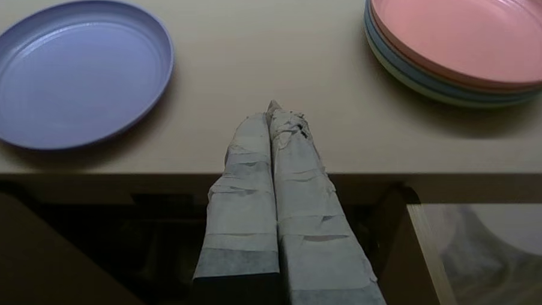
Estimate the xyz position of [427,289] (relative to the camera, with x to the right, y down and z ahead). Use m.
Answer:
(0.136, 0.120, 0.358)

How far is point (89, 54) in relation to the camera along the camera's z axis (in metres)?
0.398

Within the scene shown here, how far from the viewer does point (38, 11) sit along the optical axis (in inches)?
15.55

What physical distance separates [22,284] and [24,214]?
1.327ft

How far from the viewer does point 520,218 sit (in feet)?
2.561

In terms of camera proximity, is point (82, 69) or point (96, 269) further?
point (96, 269)

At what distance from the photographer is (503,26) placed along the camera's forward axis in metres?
0.432

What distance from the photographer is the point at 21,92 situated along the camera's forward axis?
367 mm

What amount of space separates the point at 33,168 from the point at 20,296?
0.635 meters

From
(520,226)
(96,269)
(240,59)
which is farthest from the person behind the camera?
(520,226)

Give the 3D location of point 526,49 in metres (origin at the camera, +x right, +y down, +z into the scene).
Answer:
(0.255, -0.104, 0.409)

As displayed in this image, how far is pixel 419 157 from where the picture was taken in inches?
14.11

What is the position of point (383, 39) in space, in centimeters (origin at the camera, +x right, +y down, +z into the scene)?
(10.4, -10.6, 37.0)

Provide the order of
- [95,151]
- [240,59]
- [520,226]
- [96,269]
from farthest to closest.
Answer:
1. [520,226]
2. [96,269]
3. [240,59]
4. [95,151]

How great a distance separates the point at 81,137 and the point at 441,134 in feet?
1.087

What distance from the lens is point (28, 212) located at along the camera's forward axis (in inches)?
15.62

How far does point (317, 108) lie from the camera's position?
38.0cm

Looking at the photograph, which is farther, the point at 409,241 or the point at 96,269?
the point at 96,269

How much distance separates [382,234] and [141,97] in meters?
0.291

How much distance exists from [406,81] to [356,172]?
0.334 feet

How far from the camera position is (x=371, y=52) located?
423 mm

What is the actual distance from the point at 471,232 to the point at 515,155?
1.518ft
